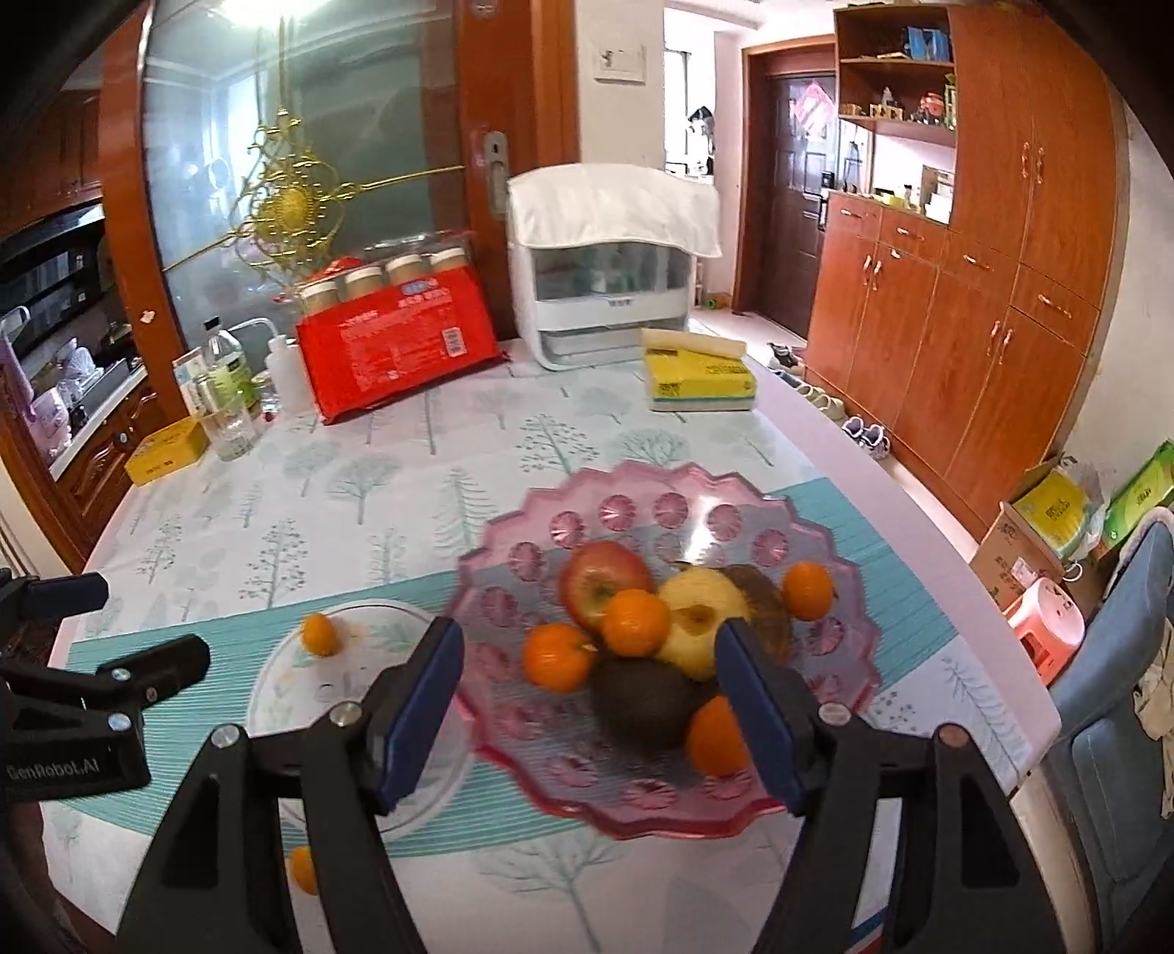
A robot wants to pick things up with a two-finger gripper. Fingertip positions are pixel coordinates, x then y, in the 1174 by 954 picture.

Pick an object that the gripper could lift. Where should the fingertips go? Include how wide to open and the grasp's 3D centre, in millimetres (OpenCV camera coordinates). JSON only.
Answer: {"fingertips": [[302, 662], [346, 621]], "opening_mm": 53, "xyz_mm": [-215, 111, 307]}

